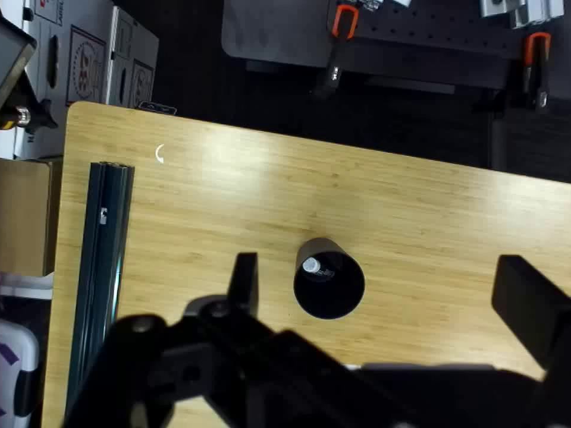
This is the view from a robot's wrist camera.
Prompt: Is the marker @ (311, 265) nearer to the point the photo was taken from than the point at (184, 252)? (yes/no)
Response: Yes

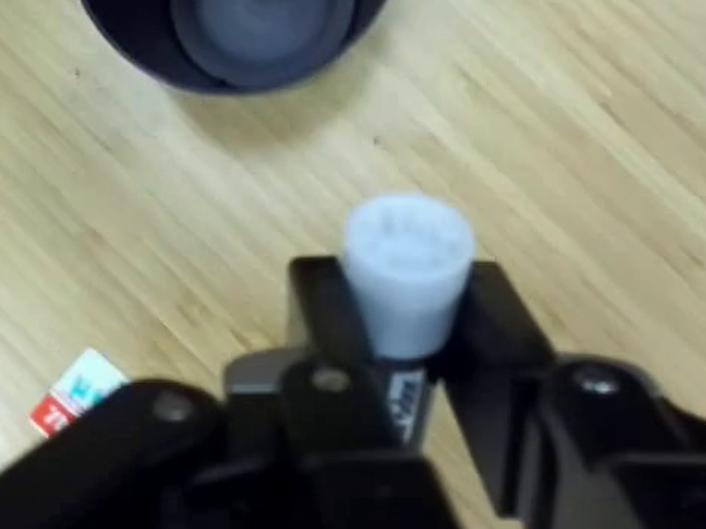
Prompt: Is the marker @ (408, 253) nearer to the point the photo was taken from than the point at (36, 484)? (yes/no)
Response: No

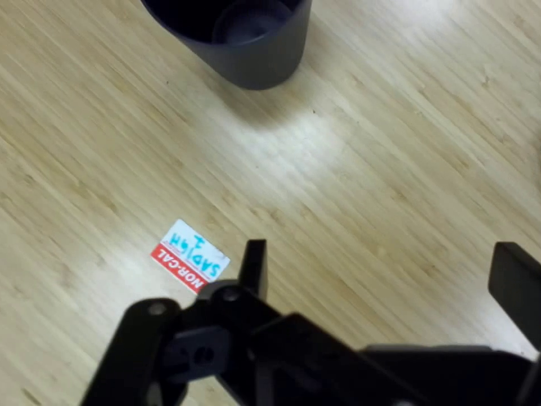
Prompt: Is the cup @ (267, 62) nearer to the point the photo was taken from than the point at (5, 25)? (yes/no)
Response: Yes

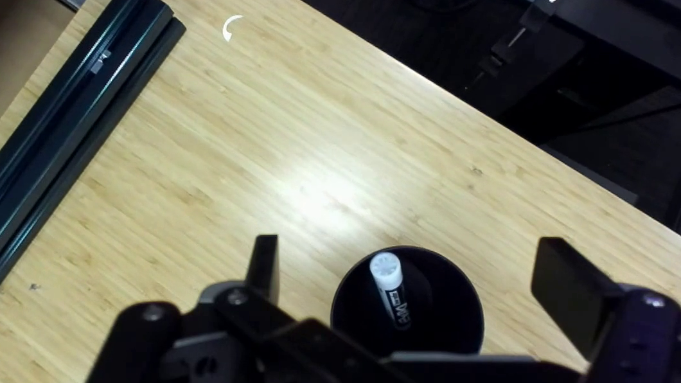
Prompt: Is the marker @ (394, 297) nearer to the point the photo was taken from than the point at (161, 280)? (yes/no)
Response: Yes

